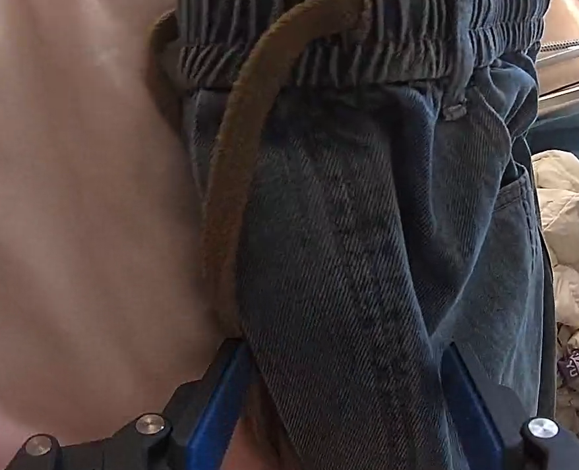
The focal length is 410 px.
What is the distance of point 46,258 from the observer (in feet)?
0.293

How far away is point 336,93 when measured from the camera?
4.11 inches

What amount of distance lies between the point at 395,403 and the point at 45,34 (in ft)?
0.468

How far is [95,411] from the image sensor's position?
92 mm

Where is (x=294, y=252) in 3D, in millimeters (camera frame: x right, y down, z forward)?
(1, 4, 103)

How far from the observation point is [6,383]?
7.7cm

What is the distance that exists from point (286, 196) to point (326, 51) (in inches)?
1.58

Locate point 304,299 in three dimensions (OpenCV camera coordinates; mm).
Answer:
(4, 16, 103)

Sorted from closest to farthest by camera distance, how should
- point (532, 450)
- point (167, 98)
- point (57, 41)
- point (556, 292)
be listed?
point (532, 450) → point (57, 41) → point (167, 98) → point (556, 292)

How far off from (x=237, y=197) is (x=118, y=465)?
6.9 centimetres

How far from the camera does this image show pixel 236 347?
0.361ft

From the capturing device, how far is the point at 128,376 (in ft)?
0.328

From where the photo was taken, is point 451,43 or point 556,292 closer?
point 451,43

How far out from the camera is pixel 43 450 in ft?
0.223

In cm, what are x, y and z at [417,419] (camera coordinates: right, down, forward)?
(3.5, 5.2, 10.1)

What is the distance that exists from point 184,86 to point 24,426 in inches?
4.11

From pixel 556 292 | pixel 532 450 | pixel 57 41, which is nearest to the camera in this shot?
pixel 532 450

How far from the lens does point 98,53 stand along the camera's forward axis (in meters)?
0.100

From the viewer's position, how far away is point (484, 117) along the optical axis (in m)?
0.115

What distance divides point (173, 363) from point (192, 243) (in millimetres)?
36

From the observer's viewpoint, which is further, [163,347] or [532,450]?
[163,347]

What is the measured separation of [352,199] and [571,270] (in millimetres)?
1011
